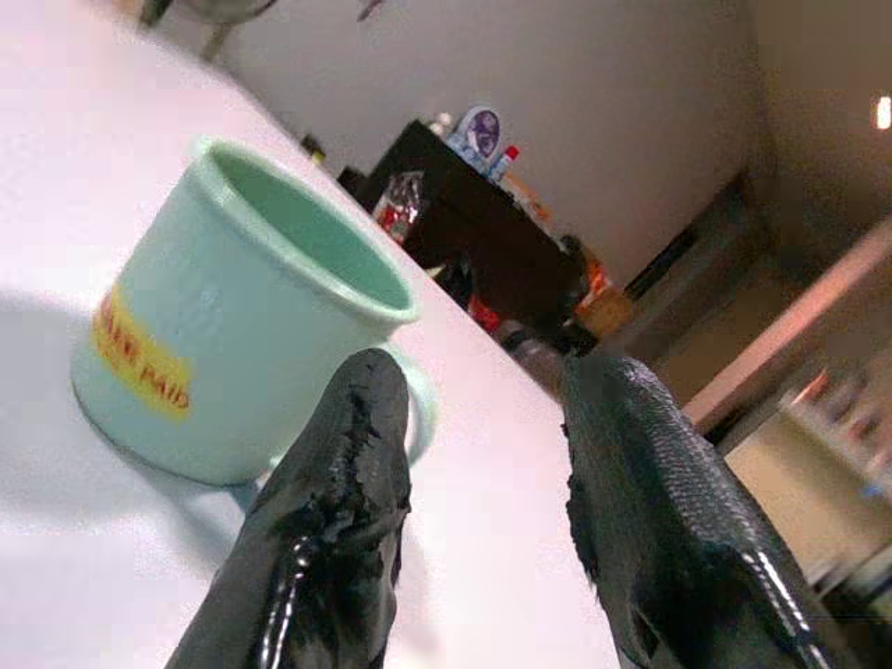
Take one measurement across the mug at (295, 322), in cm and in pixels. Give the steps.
True span ~ 10.1 cm
Edge pixels: (199, 479), (356, 225)
Apparent span = sqrt((356 - 199)**2 + (479 - 225)**2) = 299 px
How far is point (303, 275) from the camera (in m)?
0.14
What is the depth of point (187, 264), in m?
0.14
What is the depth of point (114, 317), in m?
0.15
